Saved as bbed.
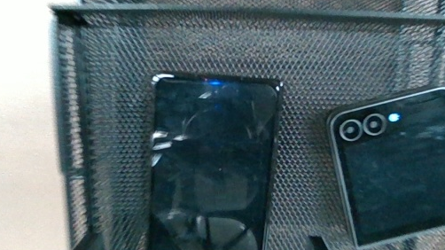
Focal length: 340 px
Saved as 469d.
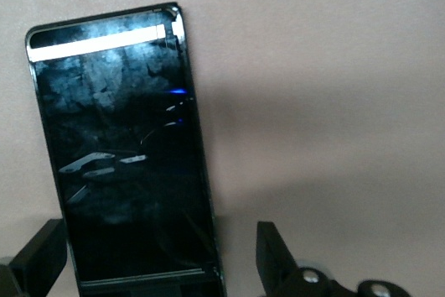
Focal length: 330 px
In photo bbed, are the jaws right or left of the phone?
Left

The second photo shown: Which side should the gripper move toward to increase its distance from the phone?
Right

